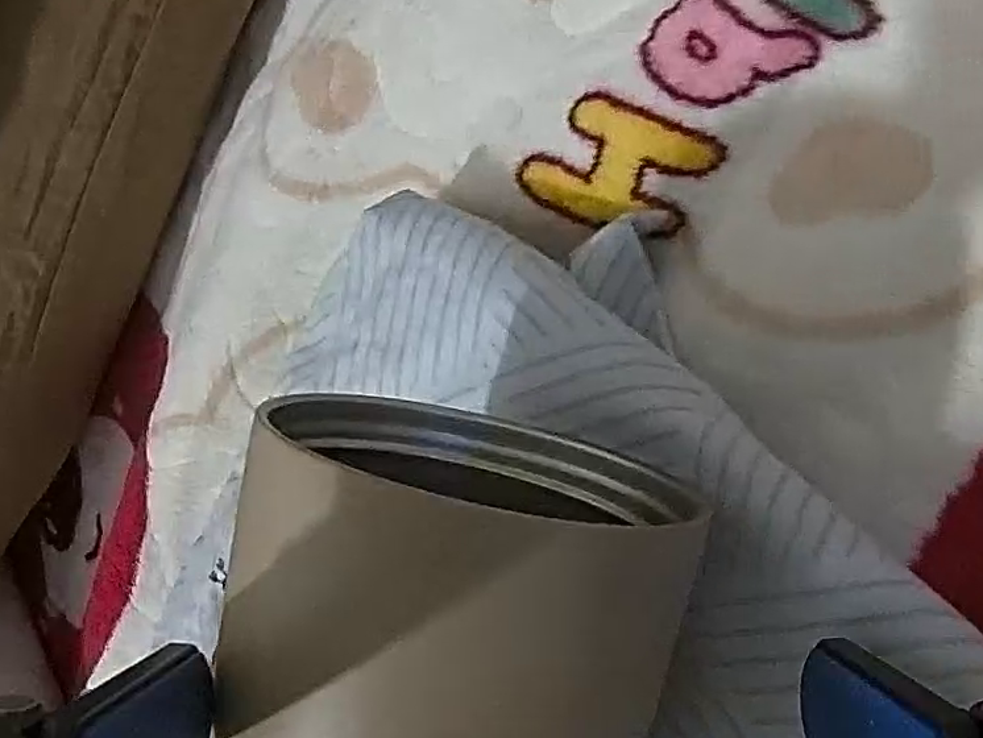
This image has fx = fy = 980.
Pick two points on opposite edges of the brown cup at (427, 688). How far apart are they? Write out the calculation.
Physical size ≈ 6.0 cm
Endpoints: (215, 654), (648, 725)
Size in the image = √((648 − 215)² + (725 − 654)²) = 439 px
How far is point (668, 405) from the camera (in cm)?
18.2
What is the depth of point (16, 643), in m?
0.42
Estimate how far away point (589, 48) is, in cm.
22.3
